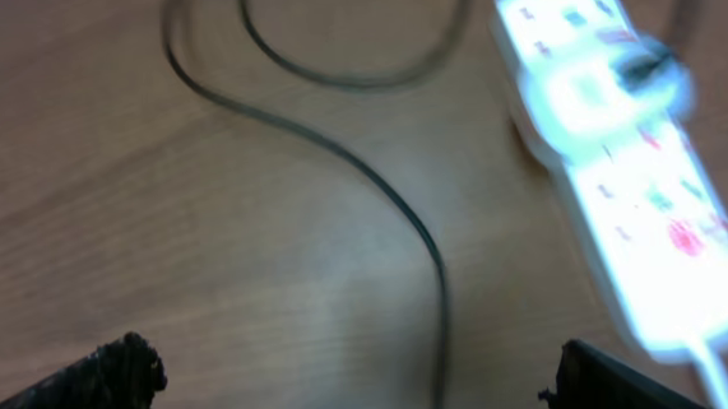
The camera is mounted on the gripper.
the spot at (607,256) z distance from camera (cm): 20.8
deeper object, the spot at (242,139) vs the spot at (525,226): spot at (242,139)
depth reading for the spot at (459,173) (cm): 24.8
